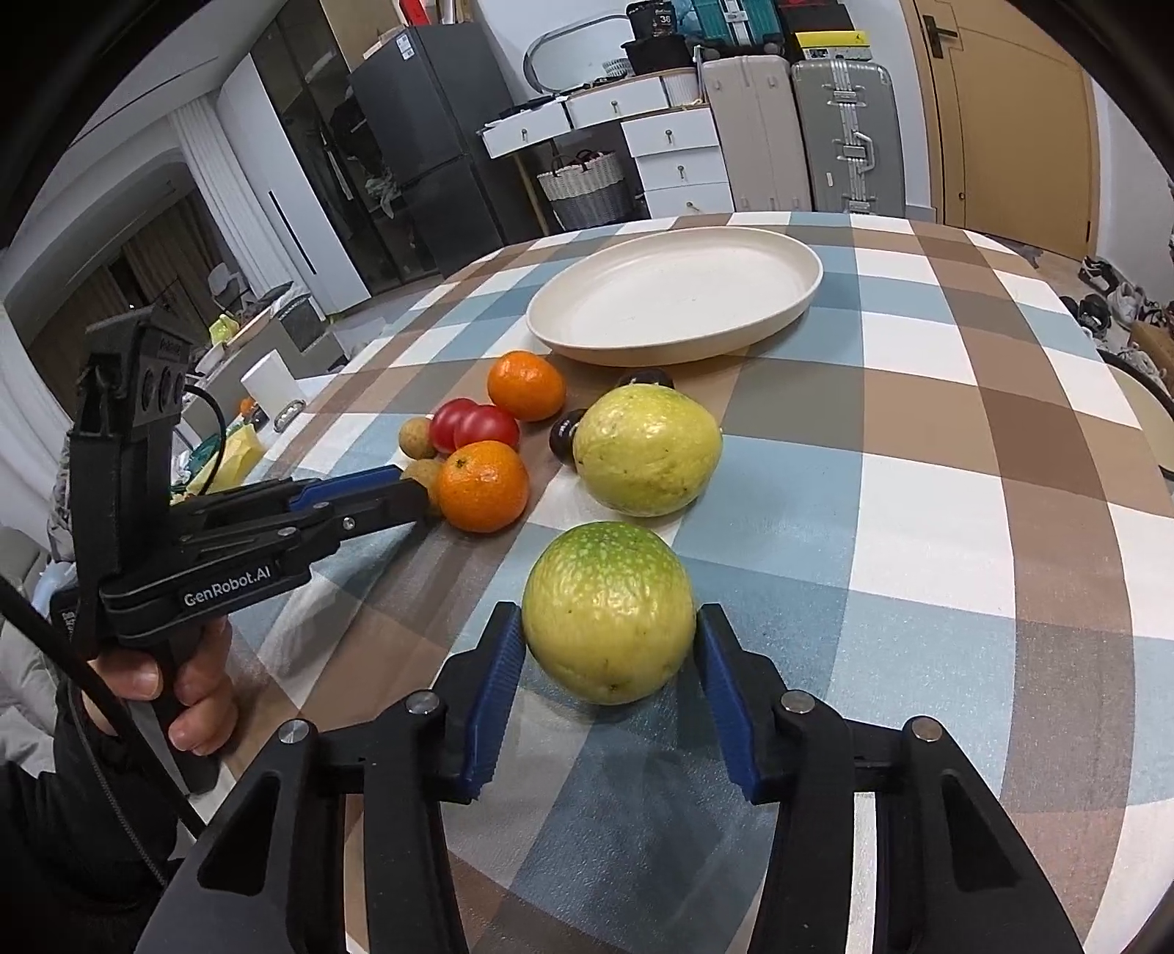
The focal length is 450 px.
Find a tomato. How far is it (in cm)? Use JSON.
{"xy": [486, 422], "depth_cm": 20.5}
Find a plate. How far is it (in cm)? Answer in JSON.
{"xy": [690, 293], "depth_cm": 28.5}
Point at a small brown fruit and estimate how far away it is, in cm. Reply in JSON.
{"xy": [413, 435], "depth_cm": 23.3}
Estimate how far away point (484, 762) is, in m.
0.073
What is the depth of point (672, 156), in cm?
127.0
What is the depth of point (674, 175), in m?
1.333
